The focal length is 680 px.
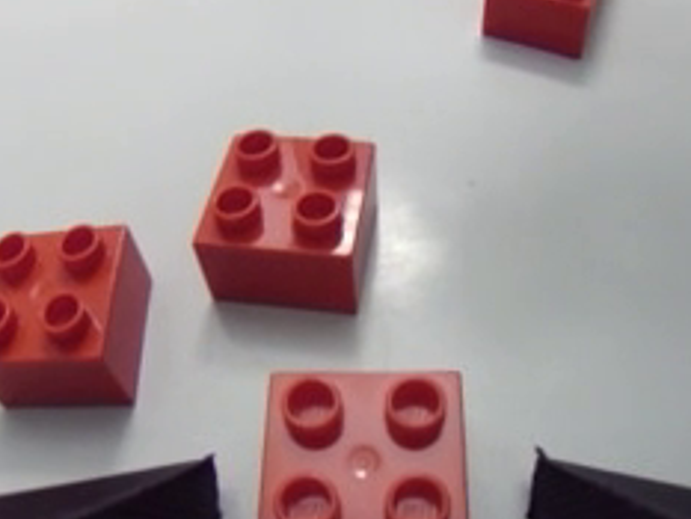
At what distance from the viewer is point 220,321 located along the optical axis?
0.138 metres

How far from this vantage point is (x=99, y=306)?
119 mm

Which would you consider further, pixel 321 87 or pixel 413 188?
pixel 321 87

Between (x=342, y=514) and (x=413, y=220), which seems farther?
(x=413, y=220)

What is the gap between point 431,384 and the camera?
114 mm

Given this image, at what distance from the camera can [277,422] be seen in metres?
0.114

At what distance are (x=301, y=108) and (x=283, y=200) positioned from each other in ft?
0.179

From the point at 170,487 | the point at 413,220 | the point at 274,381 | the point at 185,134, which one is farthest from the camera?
the point at 185,134

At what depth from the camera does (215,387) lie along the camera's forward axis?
0.129 meters

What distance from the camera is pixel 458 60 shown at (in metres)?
0.189

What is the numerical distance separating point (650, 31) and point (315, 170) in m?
0.137

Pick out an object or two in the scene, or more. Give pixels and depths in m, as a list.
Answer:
- red brick (360, 475): 0.107 m

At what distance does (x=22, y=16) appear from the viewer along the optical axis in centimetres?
22.9

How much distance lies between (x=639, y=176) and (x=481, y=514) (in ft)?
0.311

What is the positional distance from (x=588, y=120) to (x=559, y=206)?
3.5 cm

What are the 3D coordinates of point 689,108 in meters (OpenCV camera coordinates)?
(0.099, -0.045, 0.173)

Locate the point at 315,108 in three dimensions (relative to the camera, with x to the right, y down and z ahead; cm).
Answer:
(-0.8, -4.1, 17.8)

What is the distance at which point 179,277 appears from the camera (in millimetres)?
146
